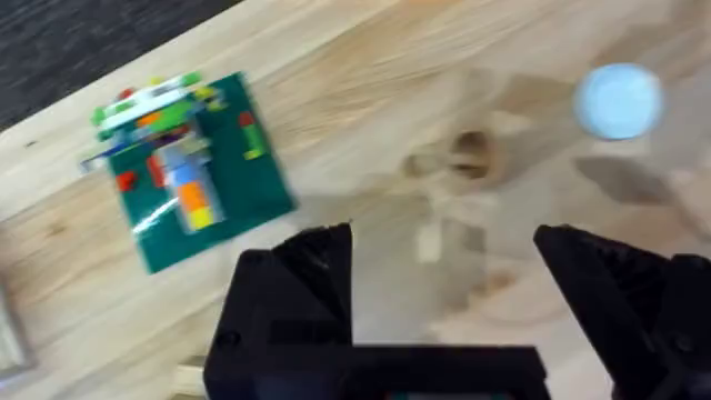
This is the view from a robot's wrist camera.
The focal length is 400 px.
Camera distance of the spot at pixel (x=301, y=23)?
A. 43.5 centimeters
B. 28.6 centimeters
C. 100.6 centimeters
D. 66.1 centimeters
A
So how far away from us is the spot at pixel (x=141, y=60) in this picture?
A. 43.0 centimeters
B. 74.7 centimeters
A
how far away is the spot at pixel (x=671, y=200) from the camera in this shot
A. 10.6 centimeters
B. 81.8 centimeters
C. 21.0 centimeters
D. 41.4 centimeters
D
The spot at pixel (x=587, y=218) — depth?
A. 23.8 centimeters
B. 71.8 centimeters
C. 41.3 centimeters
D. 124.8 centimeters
C
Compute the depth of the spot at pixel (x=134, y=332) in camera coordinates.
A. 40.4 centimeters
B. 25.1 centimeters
A
